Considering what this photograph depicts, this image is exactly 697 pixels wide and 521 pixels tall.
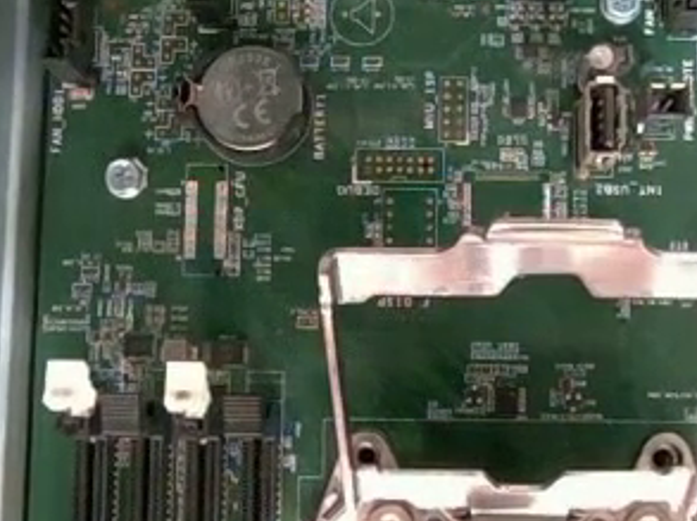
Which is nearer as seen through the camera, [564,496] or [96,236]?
[564,496]

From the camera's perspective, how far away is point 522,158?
180 mm

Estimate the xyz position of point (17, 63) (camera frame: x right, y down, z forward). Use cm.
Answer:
(-6.1, -3.6, 18.5)

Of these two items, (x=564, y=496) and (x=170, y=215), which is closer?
(x=564, y=496)

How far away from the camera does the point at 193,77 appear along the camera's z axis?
0.186m

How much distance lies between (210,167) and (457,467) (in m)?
0.074

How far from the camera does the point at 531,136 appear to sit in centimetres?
18.0

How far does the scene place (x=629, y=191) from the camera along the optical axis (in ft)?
0.580

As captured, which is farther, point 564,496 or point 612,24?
point 612,24

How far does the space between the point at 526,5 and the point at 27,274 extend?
10.8cm

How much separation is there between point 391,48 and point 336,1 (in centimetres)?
1.4

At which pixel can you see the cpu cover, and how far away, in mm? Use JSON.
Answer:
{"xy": [536, 248], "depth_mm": 118}

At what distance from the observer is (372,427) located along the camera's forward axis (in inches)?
6.86

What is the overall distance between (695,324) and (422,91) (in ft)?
0.225

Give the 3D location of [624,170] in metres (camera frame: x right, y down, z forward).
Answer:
(0.053, -0.017, 0.178)

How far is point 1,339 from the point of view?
0.176m

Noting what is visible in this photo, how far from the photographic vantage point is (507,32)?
18.4cm

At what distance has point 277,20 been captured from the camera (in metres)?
0.189
